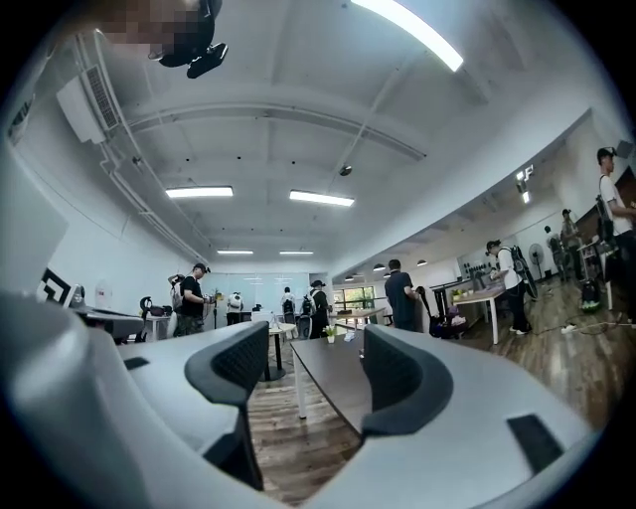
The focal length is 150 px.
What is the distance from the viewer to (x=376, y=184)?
3.399 meters

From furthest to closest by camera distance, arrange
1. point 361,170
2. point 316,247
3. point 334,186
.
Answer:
point 316,247
point 334,186
point 361,170

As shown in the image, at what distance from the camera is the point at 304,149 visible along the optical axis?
7.988 feet

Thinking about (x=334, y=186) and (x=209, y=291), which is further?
(x=209, y=291)

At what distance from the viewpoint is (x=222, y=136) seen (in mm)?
1918

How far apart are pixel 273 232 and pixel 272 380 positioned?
4644mm

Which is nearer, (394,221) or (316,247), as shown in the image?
(394,221)

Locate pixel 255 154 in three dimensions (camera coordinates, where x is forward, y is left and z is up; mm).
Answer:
(2413, 1104, 1782)

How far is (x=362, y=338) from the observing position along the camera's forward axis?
1.136 metres

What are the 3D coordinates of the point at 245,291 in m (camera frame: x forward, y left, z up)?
(5.193, 2.580, -1.556)

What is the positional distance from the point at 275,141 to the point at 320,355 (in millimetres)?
2995

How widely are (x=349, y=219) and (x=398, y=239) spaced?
214.8 cm

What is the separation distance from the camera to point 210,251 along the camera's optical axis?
5271 millimetres

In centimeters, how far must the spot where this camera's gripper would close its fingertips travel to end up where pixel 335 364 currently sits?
84.1

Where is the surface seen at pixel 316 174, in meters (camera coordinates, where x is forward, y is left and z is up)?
(3.055, -0.029, 1.646)

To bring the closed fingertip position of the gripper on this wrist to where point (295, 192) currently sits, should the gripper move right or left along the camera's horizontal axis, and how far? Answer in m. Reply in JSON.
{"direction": "left", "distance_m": 0.316}

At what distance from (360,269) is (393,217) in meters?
2.845

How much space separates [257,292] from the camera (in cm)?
528.9

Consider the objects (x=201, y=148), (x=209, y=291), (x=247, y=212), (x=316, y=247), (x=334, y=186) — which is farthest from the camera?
(x=316, y=247)

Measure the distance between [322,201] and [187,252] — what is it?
4.418m

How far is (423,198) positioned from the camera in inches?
96.09

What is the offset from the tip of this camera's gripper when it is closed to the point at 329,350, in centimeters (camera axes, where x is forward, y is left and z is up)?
(84.0, -10.8, -66.1)

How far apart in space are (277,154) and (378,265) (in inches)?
192.46

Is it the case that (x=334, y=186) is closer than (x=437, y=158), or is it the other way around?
(x=437, y=158)

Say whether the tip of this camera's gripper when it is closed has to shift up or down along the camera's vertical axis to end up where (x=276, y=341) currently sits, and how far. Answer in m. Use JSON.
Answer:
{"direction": "down", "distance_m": 1.448}

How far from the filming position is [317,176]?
311.6 centimetres

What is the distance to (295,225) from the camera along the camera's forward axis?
5114 millimetres
